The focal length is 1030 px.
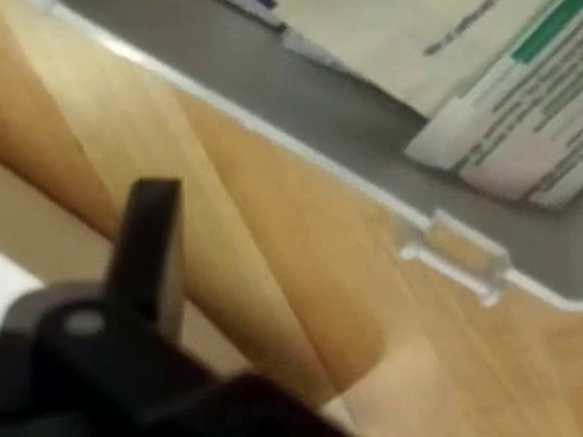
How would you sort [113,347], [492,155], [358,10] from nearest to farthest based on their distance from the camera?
[113,347], [358,10], [492,155]

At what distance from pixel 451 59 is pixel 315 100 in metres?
0.026

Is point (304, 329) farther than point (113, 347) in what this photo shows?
Yes

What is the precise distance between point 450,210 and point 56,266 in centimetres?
9.1

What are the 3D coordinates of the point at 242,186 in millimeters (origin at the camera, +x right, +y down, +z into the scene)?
(-11, -7, 231)

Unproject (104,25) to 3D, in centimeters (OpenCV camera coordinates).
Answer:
(-3.0, -3.1, 16.5)

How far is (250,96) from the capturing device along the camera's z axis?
0.567 ft

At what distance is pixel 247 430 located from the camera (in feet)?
0.301

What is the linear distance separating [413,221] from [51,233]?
0.091 meters

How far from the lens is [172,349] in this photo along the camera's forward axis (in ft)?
0.368

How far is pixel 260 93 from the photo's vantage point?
174mm

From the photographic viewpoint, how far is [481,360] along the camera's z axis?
9.98 inches

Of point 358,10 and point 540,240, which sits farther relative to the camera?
point 540,240

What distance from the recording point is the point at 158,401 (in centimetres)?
9.8

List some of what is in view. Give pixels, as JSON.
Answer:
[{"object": "white first-aid box", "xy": [233, 114]}]

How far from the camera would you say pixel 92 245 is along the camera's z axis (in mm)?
238

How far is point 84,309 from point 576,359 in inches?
6.39

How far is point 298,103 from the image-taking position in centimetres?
17.8
